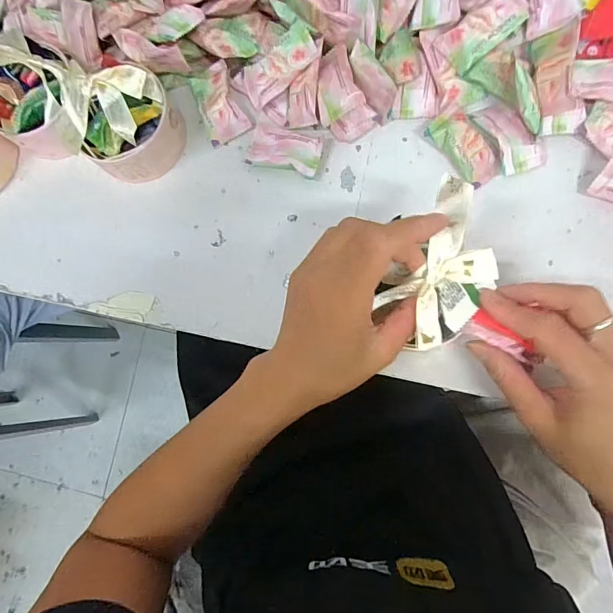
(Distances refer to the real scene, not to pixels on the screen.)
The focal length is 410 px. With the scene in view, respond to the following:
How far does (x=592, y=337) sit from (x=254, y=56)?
1.049ft

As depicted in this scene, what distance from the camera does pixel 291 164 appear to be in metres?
0.332

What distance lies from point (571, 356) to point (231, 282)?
240 millimetres

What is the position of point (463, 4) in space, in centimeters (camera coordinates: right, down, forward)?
(12.3, -23.5, 31.7)

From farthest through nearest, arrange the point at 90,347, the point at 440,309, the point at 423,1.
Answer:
1. the point at 90,347
2. the point at 423,1
3. the point at 440,309

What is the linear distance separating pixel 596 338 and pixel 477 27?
239mm

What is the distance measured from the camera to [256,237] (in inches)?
13.41

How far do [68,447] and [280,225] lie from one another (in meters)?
1.146

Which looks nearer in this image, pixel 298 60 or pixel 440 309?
pixel 440 309

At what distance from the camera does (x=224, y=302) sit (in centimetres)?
33.5

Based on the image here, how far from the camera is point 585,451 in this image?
9.31 inches

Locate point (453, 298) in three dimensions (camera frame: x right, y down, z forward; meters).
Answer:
(0.091, -0.005, 0.254)

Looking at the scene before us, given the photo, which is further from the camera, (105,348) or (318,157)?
(105,348)

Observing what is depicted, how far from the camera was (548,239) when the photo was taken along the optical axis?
0.314 m

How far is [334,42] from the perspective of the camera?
1.072 ft

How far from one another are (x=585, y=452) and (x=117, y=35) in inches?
17.05

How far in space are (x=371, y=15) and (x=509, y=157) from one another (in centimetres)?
15.0

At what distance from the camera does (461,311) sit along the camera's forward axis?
10.03 inches

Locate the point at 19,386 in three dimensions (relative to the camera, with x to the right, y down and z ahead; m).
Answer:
(-0.846, 0.237, 1.203)

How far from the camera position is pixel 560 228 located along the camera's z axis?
0.314 meters

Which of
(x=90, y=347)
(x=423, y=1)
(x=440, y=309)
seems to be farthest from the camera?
(x=90, y=347)

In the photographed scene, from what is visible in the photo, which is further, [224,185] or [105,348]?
[105,348]

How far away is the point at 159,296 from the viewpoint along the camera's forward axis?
0.345 metres
